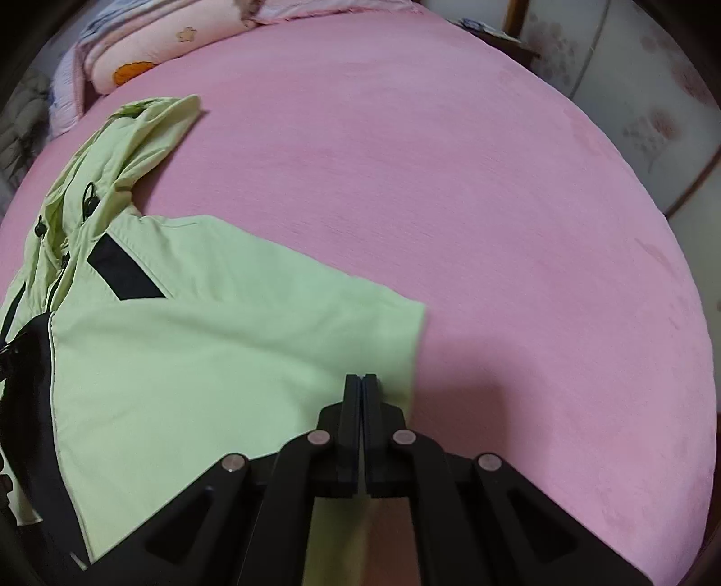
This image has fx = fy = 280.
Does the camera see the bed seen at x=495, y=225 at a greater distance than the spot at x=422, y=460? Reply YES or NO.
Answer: YES
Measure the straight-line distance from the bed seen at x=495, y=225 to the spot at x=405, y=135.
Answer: approximately 101 millimeters
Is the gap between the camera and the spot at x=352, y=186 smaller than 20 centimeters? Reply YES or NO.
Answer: YES
